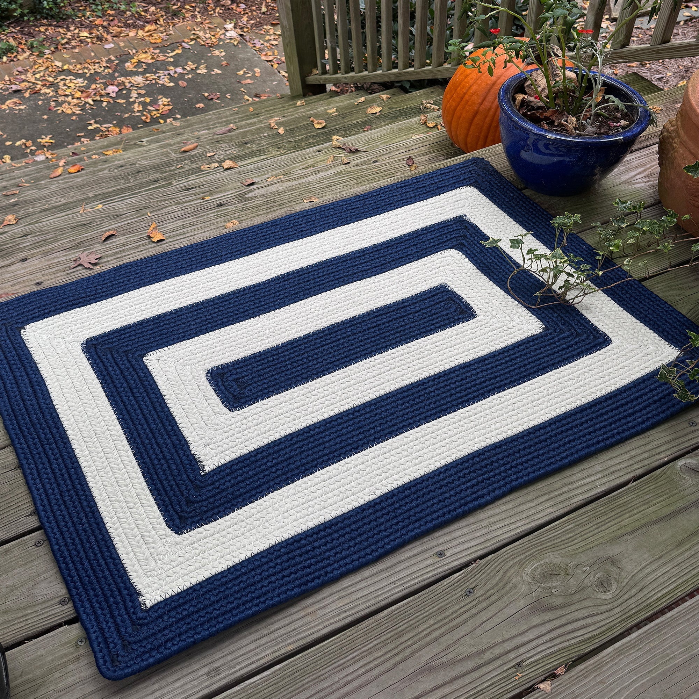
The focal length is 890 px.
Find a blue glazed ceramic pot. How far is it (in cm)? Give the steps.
Position in the image: (564, 151)
Edge pixels: (504, 149), (647, 127)
Apparent span = √((647 - 504)² + (149 - 127)²) = 145 px
Actual span ≈ 24.7 cm
Depth = focal length × actual span / apparent span = 890 × 24.7 / 145 = 151.6 cm
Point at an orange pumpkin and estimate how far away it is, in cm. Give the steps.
Position in the image: (474, 104)
Edge pixels: (461, 149), (489, 49)
Apparent span = √((489 - 461)² + (149 - 49)²) = 104 px
Actual span ≈ 20.0 cm
Depth = focal length × actual span / apparent span = 890 × 20.0 / 104 = 171.2 cm
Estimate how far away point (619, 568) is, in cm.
117.2
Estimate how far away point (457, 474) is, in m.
1.25
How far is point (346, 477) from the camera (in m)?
1.25
